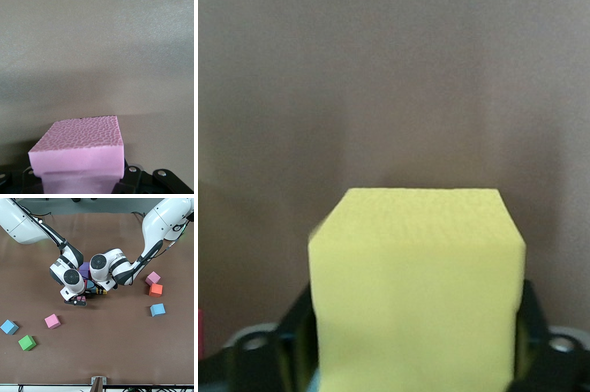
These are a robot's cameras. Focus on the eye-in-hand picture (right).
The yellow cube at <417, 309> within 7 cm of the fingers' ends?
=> yes
